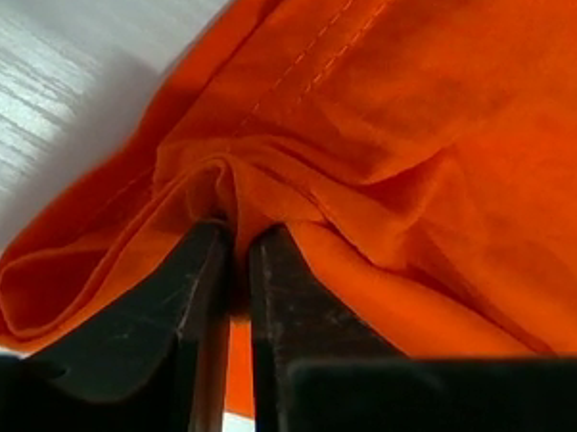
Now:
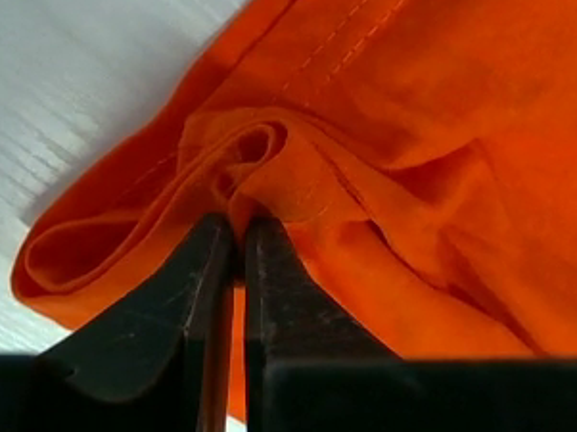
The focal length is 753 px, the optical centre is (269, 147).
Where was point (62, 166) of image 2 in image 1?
[39, 156]
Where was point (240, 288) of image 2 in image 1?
moved
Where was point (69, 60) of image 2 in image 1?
[41, 50]
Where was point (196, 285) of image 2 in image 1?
on the gripper
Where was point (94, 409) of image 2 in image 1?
on the gripper
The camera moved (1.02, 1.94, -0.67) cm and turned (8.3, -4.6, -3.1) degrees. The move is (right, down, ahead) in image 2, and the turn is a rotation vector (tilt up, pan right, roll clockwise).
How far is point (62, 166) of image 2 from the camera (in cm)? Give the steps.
Match in image 1: (39, 156)
Lens distortion: small
Corrected for the turn = (39, 156) rotated by (-8.3, 4.6, 3.1) degrees = (98, 254)
Disparity in y = 254 - 166 = 88 px
Pixels from centre = 254 - 147 = 107 px
Depth = (focal length * move down - pixels from centre * move ahead) / disparity = (753 * 1.94 - 107 * (-0.67)) / 88 = (1460.82 - (-71.69)) / 88 = 1532.51 / 88 = 17.4 cm
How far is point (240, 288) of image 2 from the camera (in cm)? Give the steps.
Match in image 1: it moved, so can't triangulate
Estimated depth: about 13.9 cm
